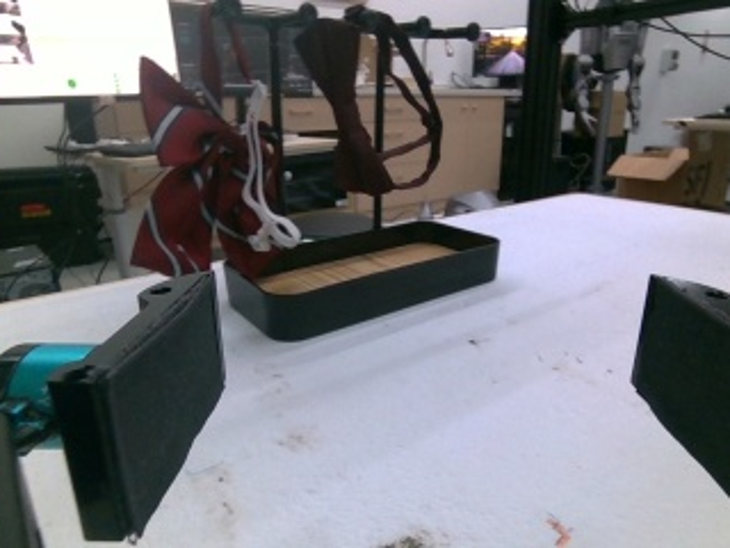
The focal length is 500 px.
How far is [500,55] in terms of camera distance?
3.546 m

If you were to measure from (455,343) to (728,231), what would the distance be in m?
0.418

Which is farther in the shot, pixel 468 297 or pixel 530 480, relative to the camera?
pixel 468 297

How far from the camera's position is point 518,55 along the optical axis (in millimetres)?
3495

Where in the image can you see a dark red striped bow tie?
[185, 172]

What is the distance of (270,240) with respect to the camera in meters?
0.324

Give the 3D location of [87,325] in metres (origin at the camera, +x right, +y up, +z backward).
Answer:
(-0.179, -0.033, -0.325)

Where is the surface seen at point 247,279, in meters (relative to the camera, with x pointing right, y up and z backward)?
(-0.074, -0.004, -0.314)

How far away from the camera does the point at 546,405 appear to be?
22.9cm

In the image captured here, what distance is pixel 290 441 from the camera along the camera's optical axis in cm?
20.9

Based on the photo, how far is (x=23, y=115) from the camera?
2533mm

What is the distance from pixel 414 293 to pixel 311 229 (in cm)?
114.7

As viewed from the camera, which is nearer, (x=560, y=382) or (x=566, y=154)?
(x=560, y=382)

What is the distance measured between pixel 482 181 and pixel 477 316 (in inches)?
134.97

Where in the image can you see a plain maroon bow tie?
[347,113]

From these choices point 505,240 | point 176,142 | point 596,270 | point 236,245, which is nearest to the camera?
point 176,142

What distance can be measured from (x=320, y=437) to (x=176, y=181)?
0.542ft

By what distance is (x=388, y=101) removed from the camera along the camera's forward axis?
293.8 cm

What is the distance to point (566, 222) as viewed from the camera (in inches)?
22.30
